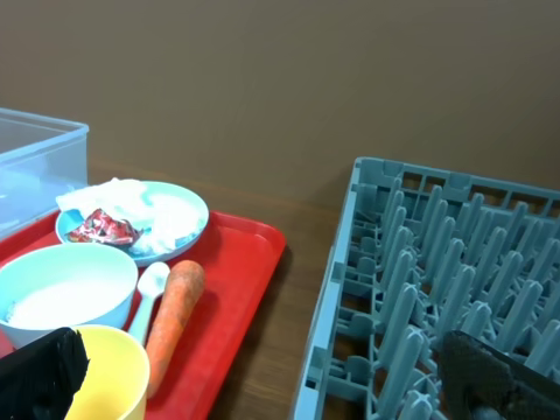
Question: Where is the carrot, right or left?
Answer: left

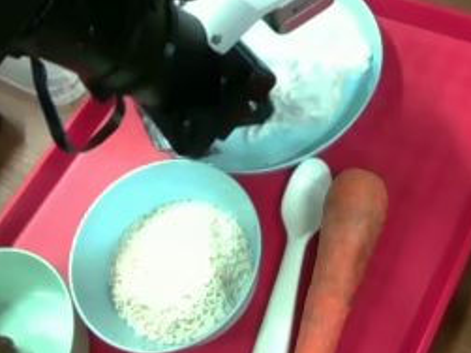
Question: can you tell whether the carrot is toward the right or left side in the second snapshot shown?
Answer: right

